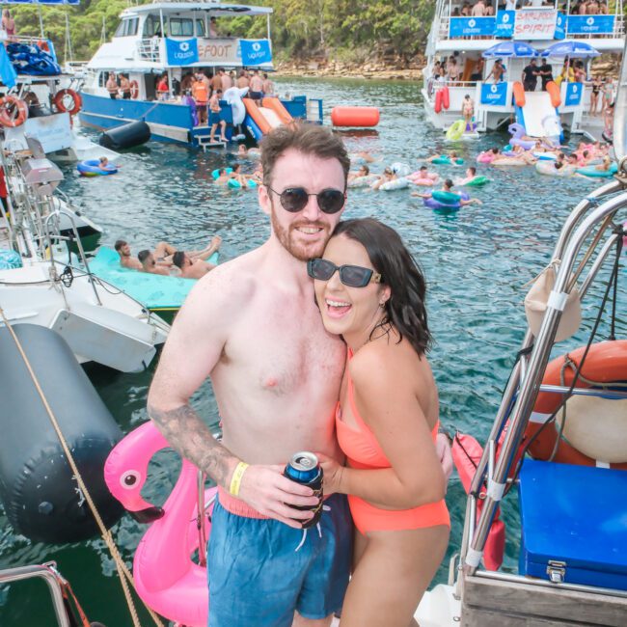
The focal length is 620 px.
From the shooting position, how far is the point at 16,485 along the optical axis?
4320 millimetres

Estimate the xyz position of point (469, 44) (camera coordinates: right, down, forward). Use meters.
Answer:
(6.88, -11.86, 27.31)

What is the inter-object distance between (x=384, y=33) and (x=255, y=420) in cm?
6516

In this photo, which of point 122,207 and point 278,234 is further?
point 122,207

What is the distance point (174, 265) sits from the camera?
10.9 meters

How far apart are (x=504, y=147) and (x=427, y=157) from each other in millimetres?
3881

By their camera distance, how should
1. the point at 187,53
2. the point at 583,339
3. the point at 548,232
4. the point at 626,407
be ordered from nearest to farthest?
the point at 626,407
the point at 583,339
the point at 548,232
the point at 187,53

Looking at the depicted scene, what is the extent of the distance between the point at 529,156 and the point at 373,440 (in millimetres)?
19539

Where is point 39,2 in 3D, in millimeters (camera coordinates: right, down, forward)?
(-7064, -8008, 15922)

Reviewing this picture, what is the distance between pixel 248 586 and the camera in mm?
2256

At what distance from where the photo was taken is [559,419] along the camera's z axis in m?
3.17

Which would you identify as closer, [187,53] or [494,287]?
[494,287]

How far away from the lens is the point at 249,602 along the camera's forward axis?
7.45ft

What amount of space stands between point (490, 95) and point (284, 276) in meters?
25.9

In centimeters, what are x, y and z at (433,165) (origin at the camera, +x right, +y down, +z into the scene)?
(382, -471, 1967)

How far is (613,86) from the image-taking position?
26.2 meters

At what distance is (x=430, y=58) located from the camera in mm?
32844

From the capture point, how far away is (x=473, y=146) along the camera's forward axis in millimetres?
22859

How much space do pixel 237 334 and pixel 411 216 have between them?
43.3 feet

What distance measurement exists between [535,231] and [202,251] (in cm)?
714

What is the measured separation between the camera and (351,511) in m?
2.31

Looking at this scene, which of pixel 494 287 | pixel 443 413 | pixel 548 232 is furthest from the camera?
pixel 548 232

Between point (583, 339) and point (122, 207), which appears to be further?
point (122, 207)
